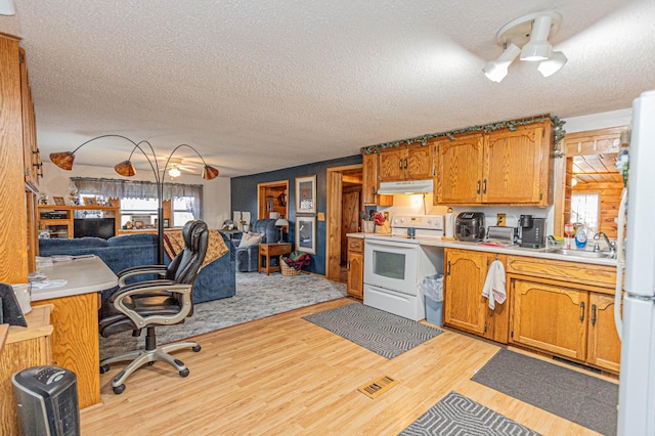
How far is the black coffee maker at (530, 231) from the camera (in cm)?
298.4
